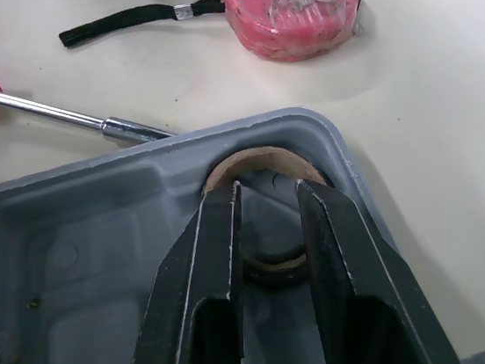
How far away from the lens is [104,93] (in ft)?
0.444

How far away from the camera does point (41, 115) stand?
129 millimetres

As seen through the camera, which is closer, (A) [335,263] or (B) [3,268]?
(A) [335,263]

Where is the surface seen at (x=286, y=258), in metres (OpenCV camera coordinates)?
(0.012, 0.022, 0.097)

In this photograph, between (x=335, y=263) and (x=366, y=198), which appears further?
(x=366, y=198)

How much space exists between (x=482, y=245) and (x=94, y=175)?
12.0cm

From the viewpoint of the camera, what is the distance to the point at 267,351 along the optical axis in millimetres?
88

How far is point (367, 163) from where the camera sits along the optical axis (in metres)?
0.120

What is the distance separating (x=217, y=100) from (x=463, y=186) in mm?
93

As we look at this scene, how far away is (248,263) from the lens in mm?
96

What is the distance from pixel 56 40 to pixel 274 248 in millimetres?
135

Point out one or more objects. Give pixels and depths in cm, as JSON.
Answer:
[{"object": "brown tape roll", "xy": [261, 155], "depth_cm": 10.7}]

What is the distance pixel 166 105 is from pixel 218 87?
22 mm

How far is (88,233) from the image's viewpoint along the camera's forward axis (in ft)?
0.342

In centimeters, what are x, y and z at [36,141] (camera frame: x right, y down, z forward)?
(-7.6, -1.5, 12.6)

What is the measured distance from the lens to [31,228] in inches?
4.17

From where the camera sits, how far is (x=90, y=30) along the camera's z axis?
150mm

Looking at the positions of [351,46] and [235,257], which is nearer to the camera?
[235,257]
